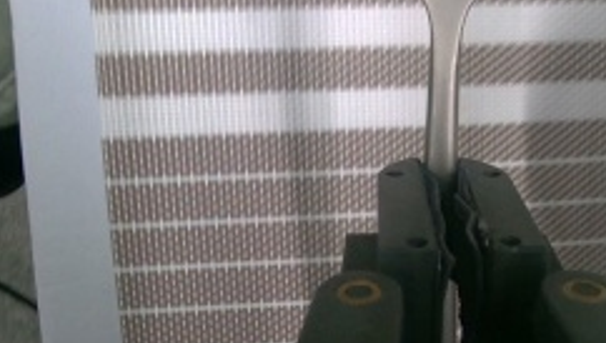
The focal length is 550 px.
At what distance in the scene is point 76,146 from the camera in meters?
0.162

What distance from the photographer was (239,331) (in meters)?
0.166

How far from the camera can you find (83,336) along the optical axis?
0.558 ft

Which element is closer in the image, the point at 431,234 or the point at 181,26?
the point at 431,234

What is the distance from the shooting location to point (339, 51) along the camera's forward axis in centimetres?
15.3

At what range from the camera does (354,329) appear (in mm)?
63

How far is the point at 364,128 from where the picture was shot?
15.5 centimetres

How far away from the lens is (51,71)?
16.0 centimetres

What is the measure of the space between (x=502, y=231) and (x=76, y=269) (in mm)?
132

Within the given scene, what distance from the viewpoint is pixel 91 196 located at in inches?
6.45

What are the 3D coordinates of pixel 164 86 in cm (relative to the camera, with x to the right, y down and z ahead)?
(-3.7, -2.4, 15.8)

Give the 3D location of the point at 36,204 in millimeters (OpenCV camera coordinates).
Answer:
(-73, 9, 166)

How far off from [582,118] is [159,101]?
122 millimetres

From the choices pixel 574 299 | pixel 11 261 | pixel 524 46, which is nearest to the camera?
pixel 574 299

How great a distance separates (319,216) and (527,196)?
0.062m

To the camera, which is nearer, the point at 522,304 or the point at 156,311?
the point at 522,304

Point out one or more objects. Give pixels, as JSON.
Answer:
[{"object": "fork", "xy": [449, 21]}]

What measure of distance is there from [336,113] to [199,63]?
40mm
